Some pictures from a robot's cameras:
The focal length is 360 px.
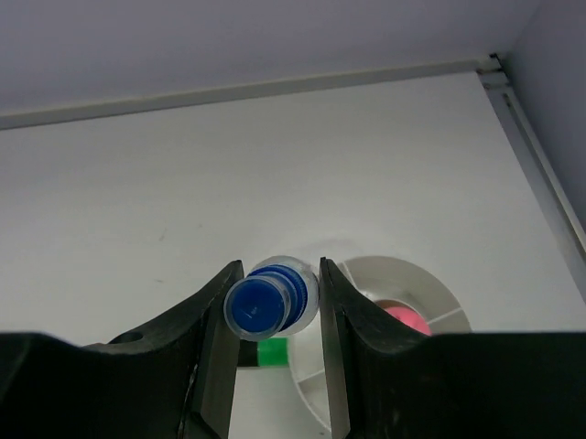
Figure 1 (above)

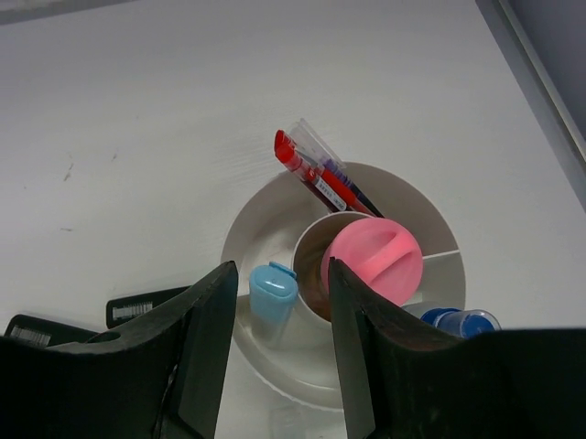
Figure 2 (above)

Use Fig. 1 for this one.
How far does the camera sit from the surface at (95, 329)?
37.4 cm

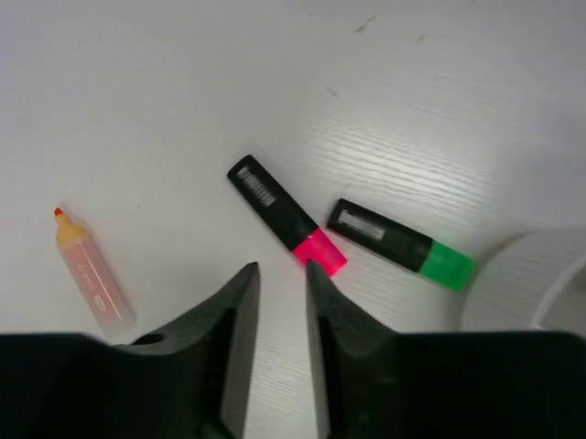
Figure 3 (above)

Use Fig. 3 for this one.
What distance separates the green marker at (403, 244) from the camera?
24.9 cm

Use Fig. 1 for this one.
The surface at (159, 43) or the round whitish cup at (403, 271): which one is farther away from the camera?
the surface at (159, 43)

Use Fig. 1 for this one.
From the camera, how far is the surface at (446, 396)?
3.8 cm

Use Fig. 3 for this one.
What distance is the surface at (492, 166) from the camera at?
26.2 cm

